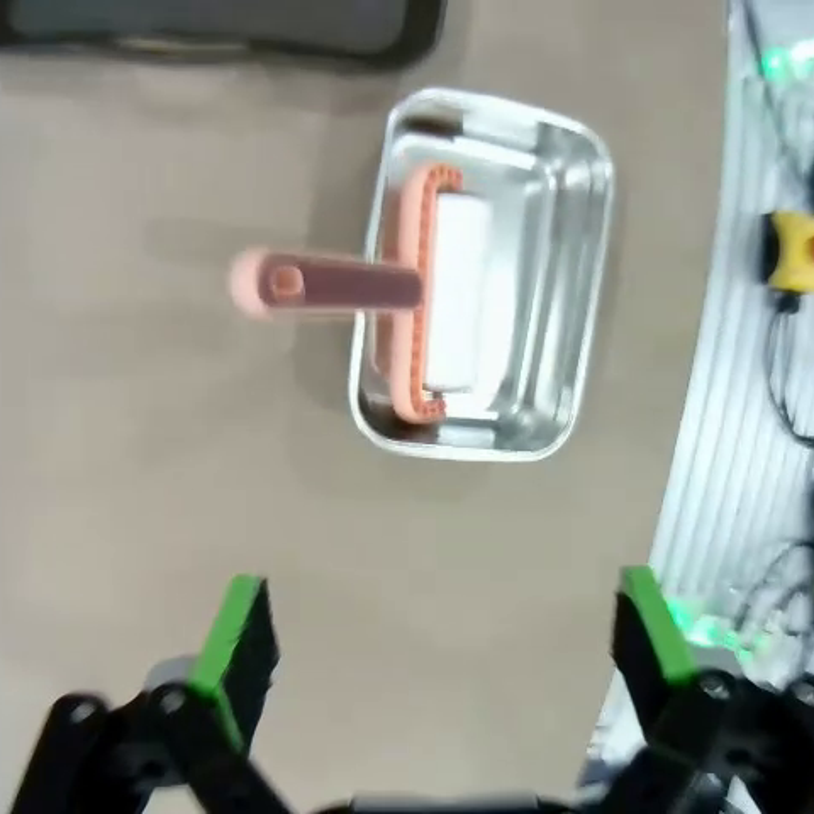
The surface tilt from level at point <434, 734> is 0 deg.
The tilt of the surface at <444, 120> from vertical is 6 deg.
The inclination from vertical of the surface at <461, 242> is 87 deg.
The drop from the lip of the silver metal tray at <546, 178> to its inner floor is 5.7 cm.
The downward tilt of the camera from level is 73 deg.
